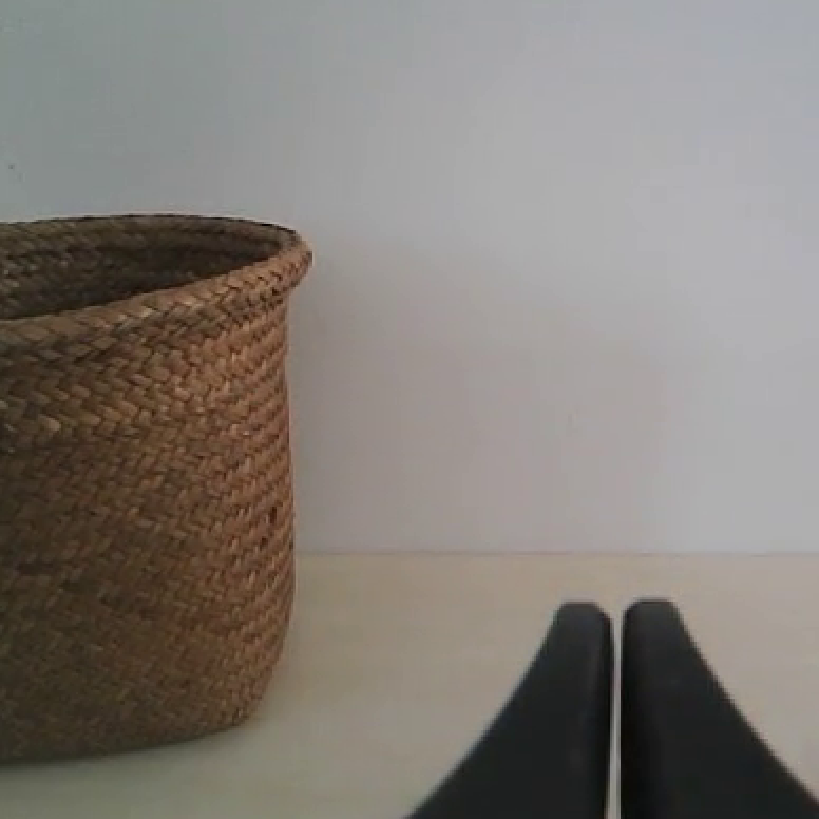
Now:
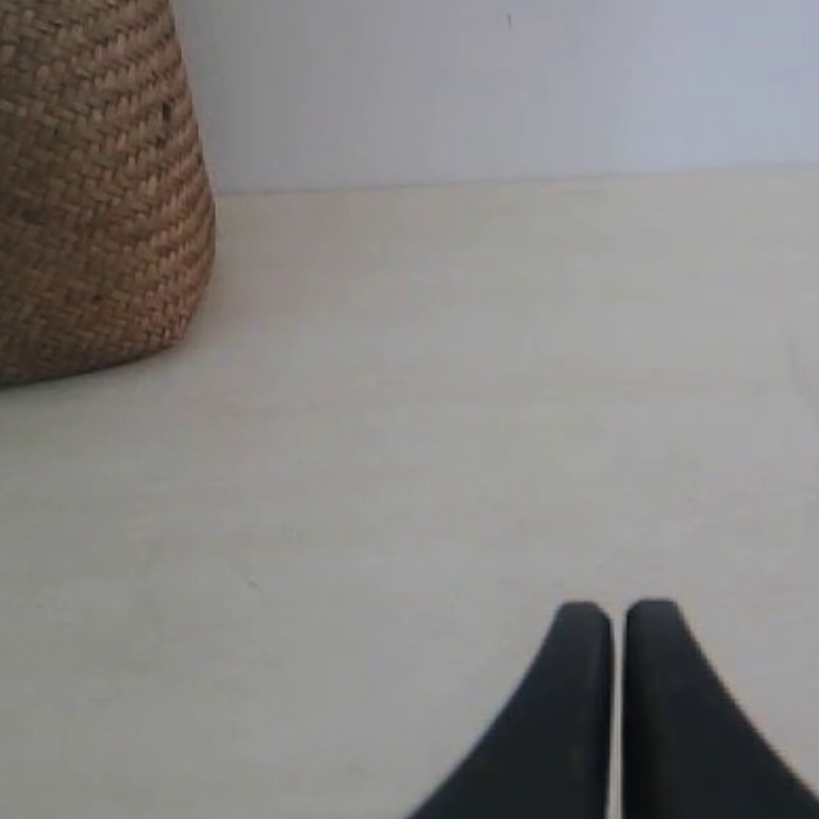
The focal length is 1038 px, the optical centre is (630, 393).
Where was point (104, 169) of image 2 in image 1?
[214, 571]
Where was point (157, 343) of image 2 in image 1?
[229, 722]
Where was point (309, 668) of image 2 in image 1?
out of view
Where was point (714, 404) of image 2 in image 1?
out of view
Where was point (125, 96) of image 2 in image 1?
[243, 507]
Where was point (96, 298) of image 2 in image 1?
[185, 683]
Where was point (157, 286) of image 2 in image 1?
[239, 670]
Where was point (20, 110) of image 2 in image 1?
[156, 527]
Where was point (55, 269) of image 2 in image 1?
[156, 657]
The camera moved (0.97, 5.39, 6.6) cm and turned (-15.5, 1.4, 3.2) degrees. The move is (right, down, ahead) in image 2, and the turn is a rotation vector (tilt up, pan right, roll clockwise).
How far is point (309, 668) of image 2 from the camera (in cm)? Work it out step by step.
In image 1: out of view, so can't triangulate
Depth ≈ 34.2 cm
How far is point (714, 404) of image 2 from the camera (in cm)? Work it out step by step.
In image 1: out of view, so can't triangulate
Depth ≈ 45.5 cm
